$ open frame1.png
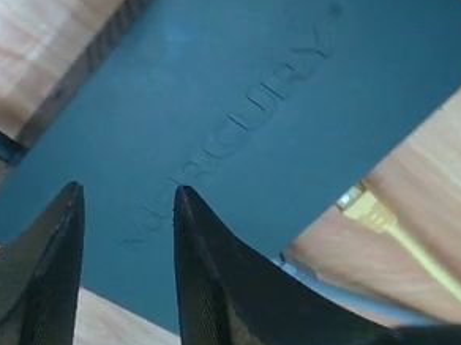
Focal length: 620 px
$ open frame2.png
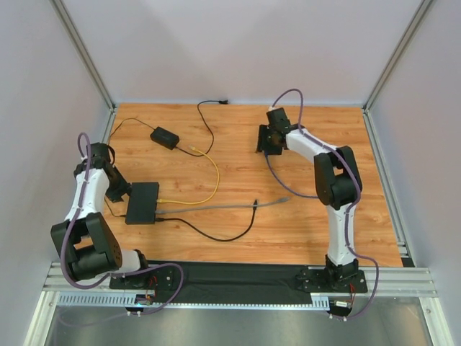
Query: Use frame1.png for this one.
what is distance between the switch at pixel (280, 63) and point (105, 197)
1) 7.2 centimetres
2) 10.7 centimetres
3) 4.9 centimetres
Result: 1
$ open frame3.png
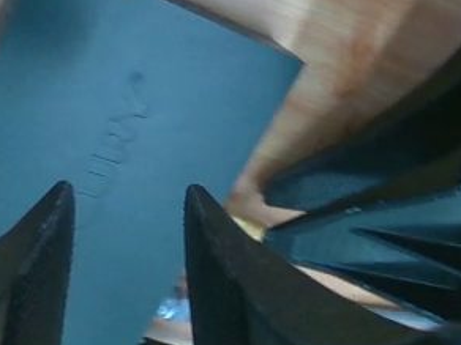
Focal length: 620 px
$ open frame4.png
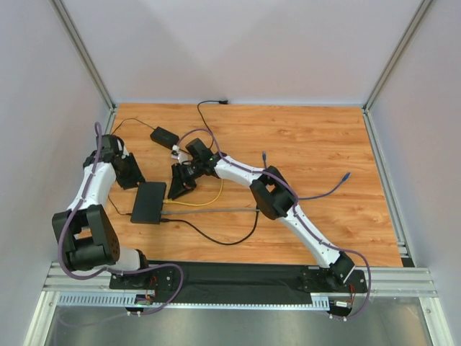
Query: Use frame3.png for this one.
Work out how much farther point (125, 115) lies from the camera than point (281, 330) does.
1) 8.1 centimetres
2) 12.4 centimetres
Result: 2
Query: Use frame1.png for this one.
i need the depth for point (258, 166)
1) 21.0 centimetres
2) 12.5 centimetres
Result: 1
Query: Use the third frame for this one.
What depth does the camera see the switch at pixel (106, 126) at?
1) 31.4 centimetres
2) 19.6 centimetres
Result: 2
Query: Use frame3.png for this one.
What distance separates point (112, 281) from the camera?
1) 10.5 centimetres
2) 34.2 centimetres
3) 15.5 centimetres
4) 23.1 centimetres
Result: 4
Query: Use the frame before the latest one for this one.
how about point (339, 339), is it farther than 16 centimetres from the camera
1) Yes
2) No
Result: 2
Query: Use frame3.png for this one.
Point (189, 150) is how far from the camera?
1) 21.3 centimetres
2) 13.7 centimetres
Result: 1
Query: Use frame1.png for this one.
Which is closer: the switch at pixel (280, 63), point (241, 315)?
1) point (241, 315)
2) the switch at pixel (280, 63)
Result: 1
